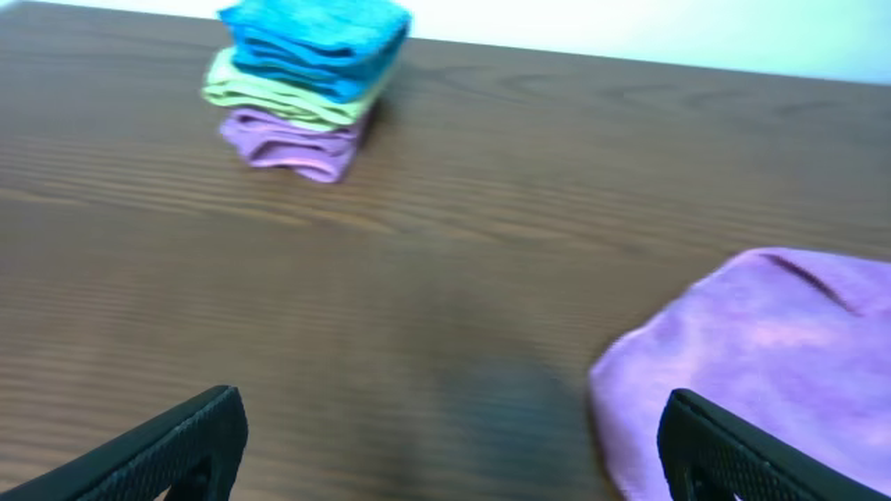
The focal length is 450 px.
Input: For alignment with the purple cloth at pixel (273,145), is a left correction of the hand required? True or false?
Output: True
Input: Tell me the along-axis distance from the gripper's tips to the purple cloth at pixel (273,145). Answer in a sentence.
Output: Along the gripper's pointing direction, the purple cloth at pixel (273,145) lies ahead of the fingertips by 27.7 cm.
